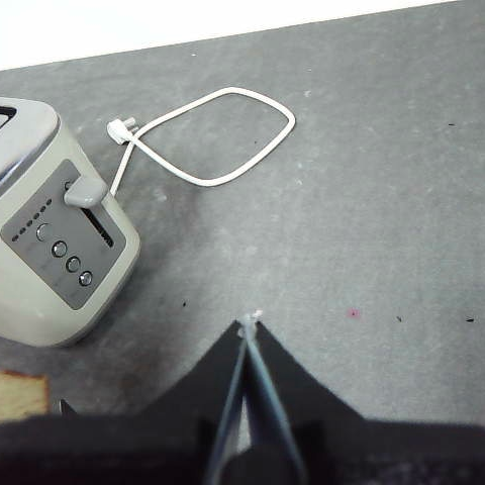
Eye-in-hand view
Lateral offset, tool tip to the button @ 59,250 (centimeters)? Say it as you would aloud.
left by sixteen centimetres
whats the distance gripper tips -> the toaster
(in centimeters) Say it as you would aloud.
twenty-seven centimetres
Along the approach direction, how far is the button @ 59,250 past the fingertips (centimeters)? Say it as you would aloud.
twenty-three centimetres
